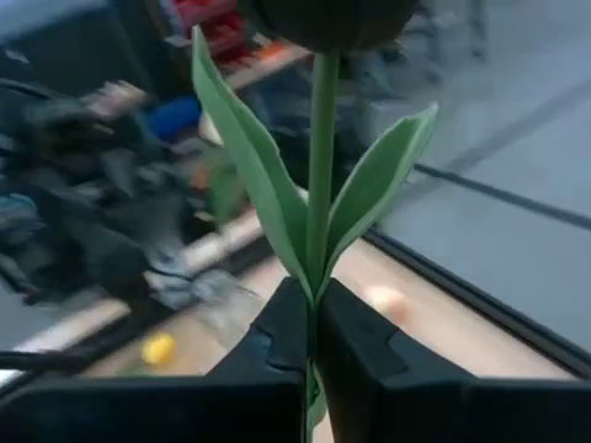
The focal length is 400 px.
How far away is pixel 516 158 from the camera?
231.1 cm

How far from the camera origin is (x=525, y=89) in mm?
2995

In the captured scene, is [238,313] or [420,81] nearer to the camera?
[238,313]

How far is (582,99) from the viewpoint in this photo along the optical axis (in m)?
2.619

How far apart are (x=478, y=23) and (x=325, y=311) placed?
4612mm

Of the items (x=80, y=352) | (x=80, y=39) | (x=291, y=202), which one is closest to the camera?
(x=291, y=202)

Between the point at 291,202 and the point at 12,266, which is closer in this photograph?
the point at 291,202

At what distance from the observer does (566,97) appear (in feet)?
8.808

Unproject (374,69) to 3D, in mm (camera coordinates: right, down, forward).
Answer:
(760, -1471, 3883)

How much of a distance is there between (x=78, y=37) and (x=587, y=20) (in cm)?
467.1

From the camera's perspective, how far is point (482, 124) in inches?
109.63

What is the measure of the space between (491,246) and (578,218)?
0.383m

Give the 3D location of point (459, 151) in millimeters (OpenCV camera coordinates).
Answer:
(1040, -442, 2574)

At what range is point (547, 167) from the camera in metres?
2.144

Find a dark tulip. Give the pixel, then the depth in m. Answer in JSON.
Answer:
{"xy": [319, 148], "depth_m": 0.085}

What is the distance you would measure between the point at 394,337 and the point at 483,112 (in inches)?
128.54

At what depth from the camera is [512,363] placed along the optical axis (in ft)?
1.356

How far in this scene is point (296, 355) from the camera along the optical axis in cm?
6.3
